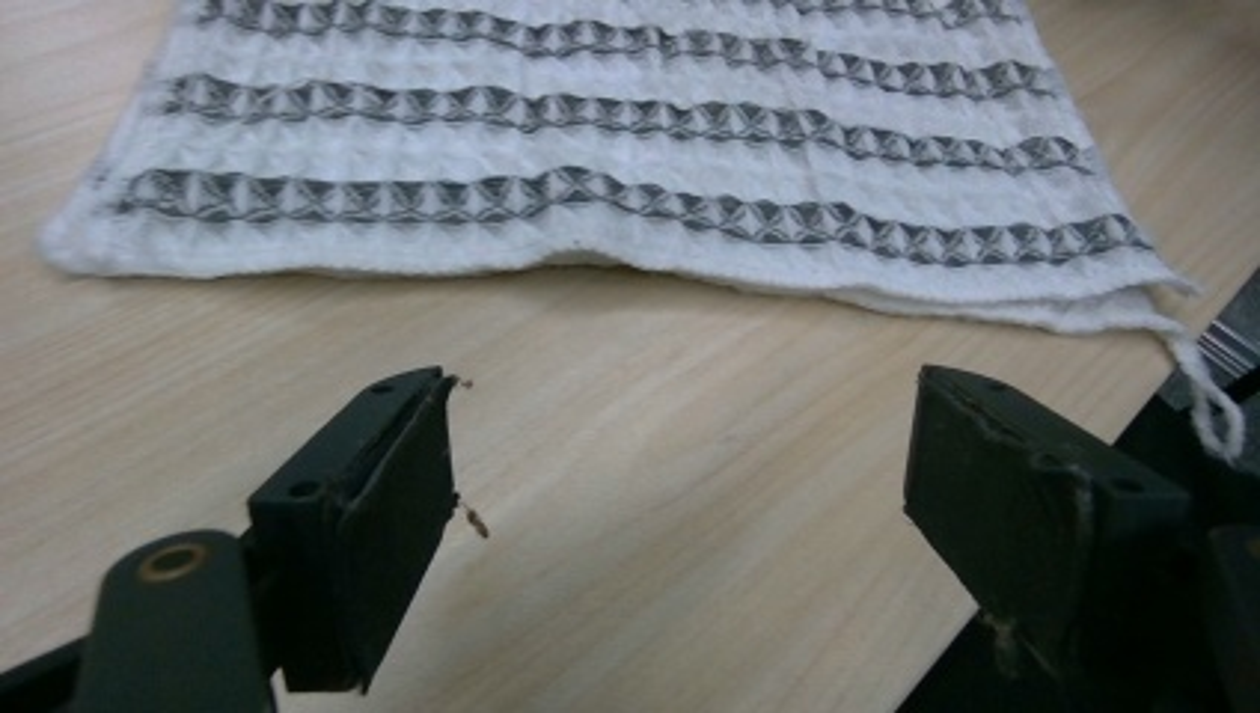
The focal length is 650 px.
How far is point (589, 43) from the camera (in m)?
0.19
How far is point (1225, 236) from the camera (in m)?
0.20
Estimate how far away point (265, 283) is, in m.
0.14
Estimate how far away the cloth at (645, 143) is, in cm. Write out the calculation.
True size: about 27.1 cm
Opposite edges: (134, 103), (1108, 181)
Size in pixels = sqrt((1108 - 134)^2 + (181 - 103)^2) = 977 px
Distance from the camera = focal length * true size / size in pixels = 650 * 27.1 / 977 = 18.0 cm
